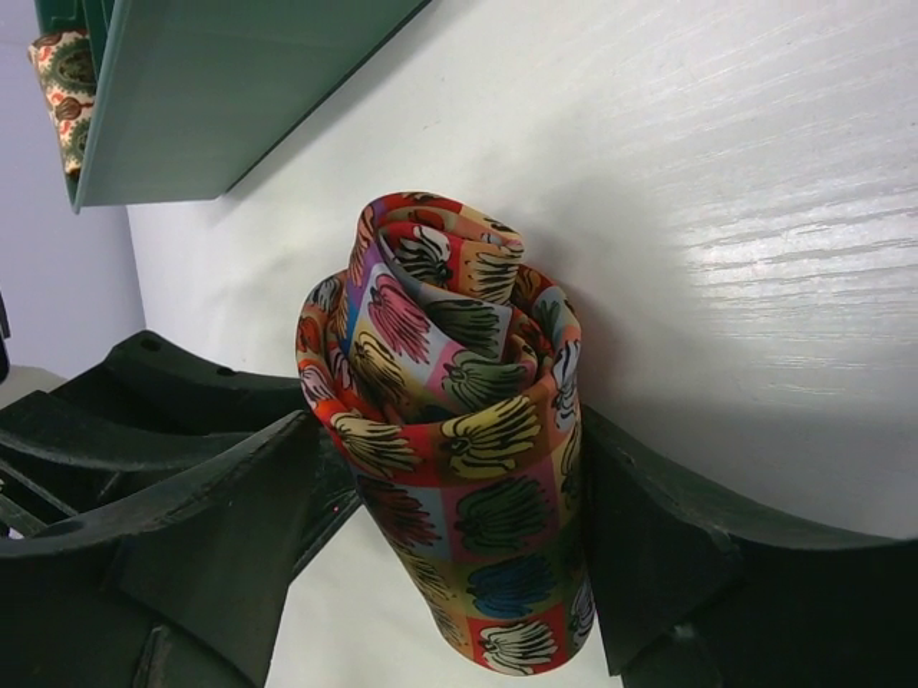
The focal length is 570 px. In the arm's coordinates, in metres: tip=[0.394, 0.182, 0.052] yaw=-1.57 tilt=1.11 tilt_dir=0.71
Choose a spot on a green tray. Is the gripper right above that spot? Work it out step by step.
Green tray: at (205, 79)
Spot straight below the gripper: (520, 405)
Gap right in the picture ~ -0.094 m
Gap up in the picture ~ 0.106 m
Picture right, in the arm's axes = (cos(yaw), sin(yaw)) = (cos(-1.57), sin(-1.57)) = (0.001, -1.000)
Picture up, in the arm's axes = (-sin(yaw), cos(yaw)) = (1.000, 0.001)
Move = gap right * picture right + gap up * picture up = -0.094 * (0.001, -1.000) + 0.106 * (1.000, 0.001) = (0.106, 0.094) m
Goal = tip + move = (0.394, 0.182) + (0.106, 0.094) = (0.500, 0.276) m
Length of the move = sqrt(0.106**2 + 0.094**2) = 0.142 m
Lined up (within 0.02 m)? 0.142 >= 0.02, so no
